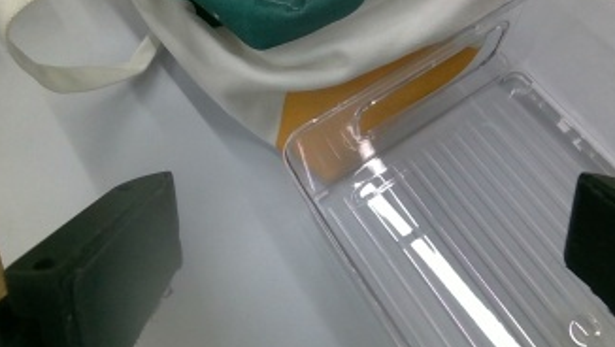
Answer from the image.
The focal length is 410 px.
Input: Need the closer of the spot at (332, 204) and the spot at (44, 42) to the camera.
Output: spot at (332, 204)
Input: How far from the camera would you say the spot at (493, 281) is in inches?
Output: 7.8
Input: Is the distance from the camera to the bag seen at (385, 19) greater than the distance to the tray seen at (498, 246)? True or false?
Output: False.
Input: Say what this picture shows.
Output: A clear plastic tray sits on a pale surface beside a white and mustard fabric bag with a green item on it, with dark gripper fingers at the sides.
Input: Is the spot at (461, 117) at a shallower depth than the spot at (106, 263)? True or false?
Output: False.
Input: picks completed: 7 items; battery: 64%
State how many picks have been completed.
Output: 7 items
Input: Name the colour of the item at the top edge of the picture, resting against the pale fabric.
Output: It is dark green.
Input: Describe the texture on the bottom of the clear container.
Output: It has parallel raised ridges running along it.
